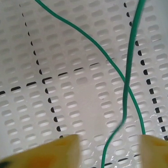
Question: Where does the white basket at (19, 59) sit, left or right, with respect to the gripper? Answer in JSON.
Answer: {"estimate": "left"}

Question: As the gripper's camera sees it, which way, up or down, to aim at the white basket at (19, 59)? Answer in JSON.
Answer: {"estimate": "up"}

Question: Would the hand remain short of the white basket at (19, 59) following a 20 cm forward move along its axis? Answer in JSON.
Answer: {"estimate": false}

